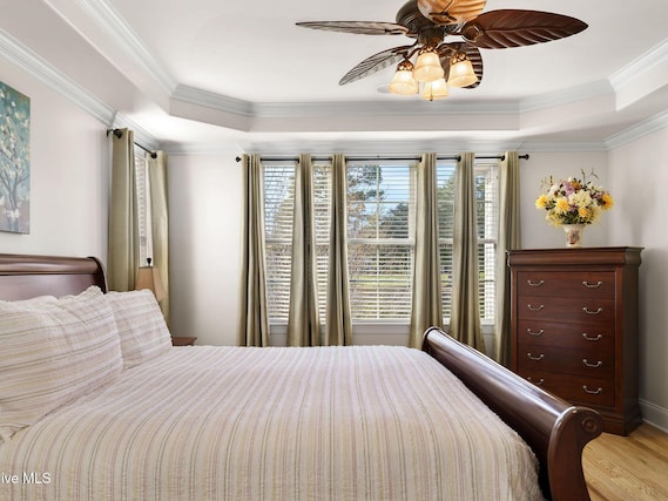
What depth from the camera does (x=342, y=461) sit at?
1.42 m

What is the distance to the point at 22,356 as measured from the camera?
1.59 m

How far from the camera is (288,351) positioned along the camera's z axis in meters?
2.82

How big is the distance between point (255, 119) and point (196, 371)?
251 centimetres

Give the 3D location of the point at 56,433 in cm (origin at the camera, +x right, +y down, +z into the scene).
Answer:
(-87, 57, 148)

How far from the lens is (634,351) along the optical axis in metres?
3.73

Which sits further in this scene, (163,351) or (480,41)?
(163,351)

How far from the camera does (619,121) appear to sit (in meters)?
3.87

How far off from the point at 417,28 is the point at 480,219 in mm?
2856

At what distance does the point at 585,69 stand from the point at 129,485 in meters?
3.66

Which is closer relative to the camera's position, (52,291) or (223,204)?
(52,291)

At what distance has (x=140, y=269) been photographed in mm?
3487

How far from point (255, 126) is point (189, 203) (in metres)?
1.04

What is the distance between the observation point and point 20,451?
1427mm

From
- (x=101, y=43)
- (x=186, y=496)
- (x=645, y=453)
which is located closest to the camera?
(x=186, y=496)

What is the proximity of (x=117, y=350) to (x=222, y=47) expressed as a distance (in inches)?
76.2

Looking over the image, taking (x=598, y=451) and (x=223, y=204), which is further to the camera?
(x=223, y=204)

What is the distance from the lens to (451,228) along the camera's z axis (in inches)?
181

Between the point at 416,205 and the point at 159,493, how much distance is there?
3638 mm

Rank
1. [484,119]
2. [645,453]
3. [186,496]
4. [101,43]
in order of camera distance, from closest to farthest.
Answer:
[186,496] < [101,43] < [645,453] < [484,119]

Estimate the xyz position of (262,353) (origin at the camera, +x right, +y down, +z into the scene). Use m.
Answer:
(-0.41, 0.59, 2.75)

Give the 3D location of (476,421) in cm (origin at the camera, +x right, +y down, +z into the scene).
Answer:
(45, 55, 155)

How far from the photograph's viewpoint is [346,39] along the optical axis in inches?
114
